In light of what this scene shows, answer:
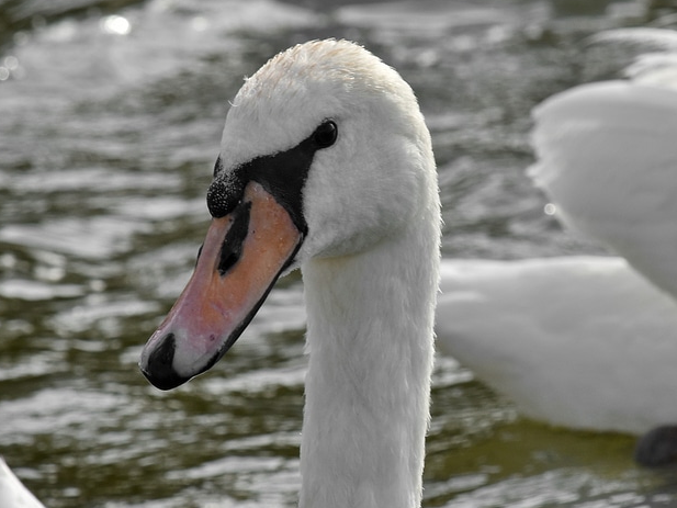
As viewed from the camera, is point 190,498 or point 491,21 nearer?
point 190,498

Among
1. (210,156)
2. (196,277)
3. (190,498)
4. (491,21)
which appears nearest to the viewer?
(196,277)

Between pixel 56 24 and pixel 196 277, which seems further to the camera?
pixel 56 24

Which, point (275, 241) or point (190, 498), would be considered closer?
point (275, 241)

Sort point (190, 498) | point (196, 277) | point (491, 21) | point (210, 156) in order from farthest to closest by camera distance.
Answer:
point (491, 21), point (210, 156), point (190, 498), point (196, 277)

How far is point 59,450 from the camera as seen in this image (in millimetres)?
11238

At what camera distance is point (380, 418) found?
21.5ft

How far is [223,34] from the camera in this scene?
20.1 metres

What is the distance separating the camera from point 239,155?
590cm

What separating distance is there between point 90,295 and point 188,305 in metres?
8.08

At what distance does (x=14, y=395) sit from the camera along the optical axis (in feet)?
39.4

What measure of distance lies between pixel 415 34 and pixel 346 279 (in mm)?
13440

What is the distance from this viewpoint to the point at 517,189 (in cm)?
1548

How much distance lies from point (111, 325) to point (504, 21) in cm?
745

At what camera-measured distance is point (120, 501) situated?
414 inches

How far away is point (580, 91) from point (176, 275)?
11.6 feet

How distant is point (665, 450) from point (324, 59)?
4908 mm

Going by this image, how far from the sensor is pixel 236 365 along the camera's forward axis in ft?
41.7

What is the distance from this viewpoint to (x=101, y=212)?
15.4m

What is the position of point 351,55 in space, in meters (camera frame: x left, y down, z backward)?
(-0.02, -0.36, -6.21)

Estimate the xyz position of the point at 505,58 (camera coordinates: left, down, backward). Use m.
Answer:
(-0.91, -1.06, -18.73)

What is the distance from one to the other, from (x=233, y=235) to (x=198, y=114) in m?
11.9

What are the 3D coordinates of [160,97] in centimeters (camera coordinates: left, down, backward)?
(95, -83, -1832)
